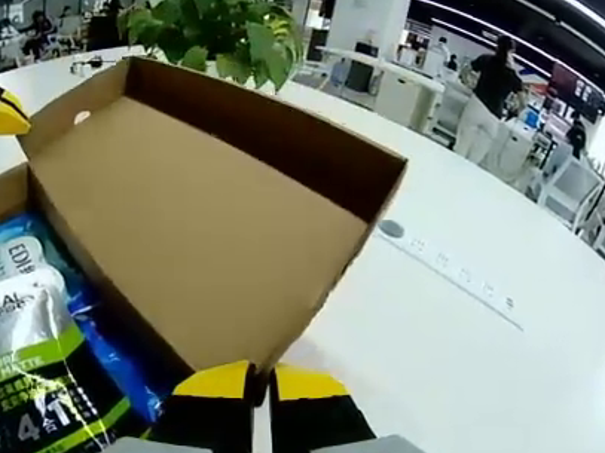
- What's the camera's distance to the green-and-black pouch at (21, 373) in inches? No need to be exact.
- Along the camera's viewing axis, the green-and-black pouch at (21, 373) is 4 inches out.
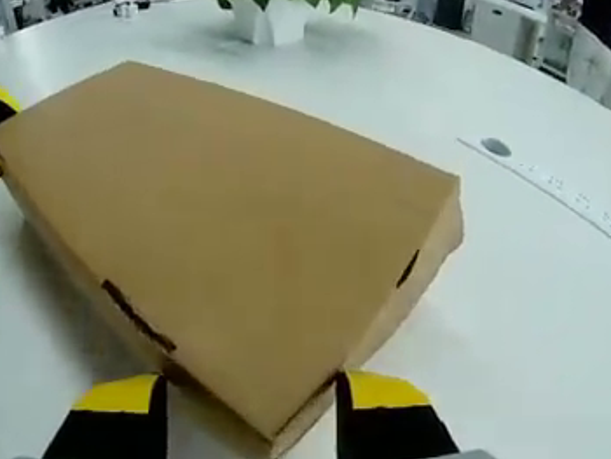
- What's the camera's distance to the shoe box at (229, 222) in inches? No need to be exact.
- Along the camera's viewing axis, the shoe box at (229, 222) is 6 inches out.
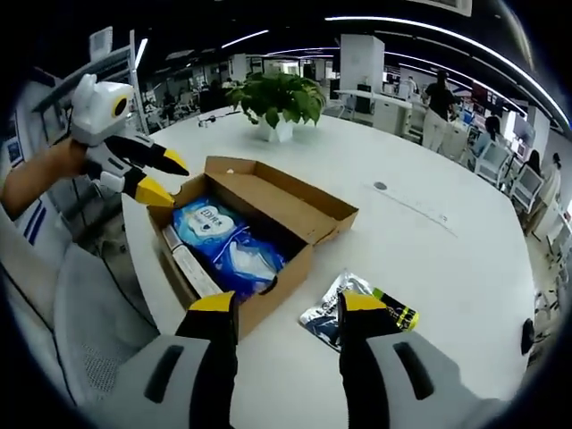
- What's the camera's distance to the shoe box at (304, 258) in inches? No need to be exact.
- Along the camera's viewing axis, the shoe box at (304, 258) is 9 inches out.
